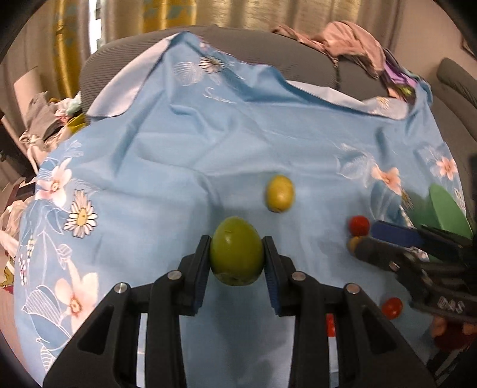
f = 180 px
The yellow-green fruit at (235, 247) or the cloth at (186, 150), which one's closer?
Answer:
The yellow-green fruit, it seems.
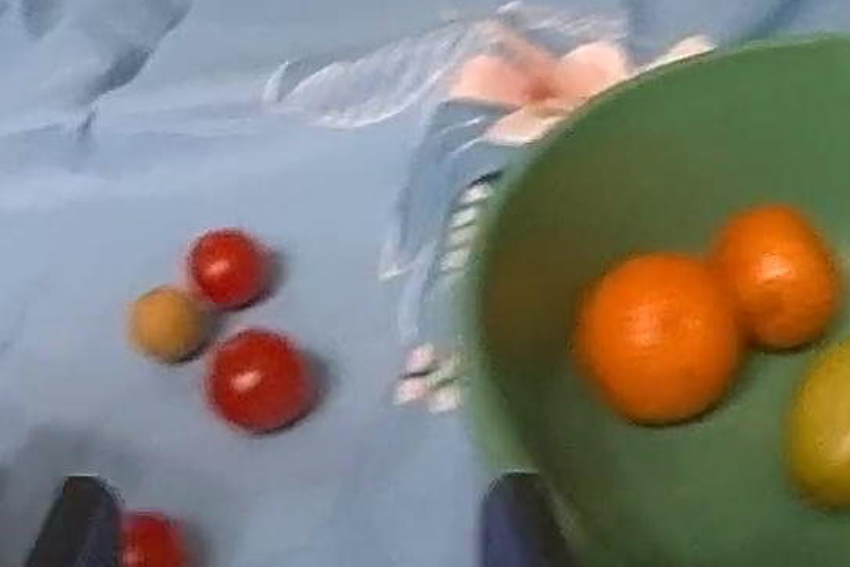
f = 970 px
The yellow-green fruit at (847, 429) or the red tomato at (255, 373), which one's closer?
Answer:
The yellow-green fruit, it seems.
